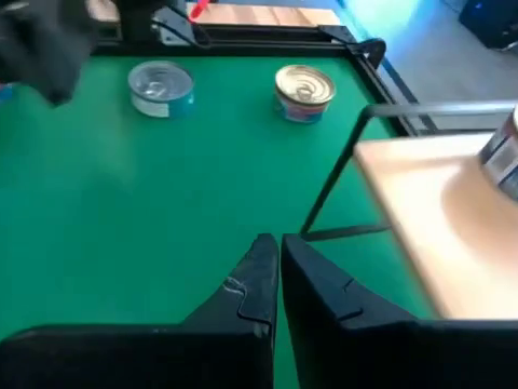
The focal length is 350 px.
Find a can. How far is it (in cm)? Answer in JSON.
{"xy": [161, 82], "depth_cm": 46.4}
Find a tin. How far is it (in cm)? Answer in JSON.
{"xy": [304, 88], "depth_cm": 48.5}
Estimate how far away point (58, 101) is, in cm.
17.5
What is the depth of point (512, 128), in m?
0.248
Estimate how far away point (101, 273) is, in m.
0.328
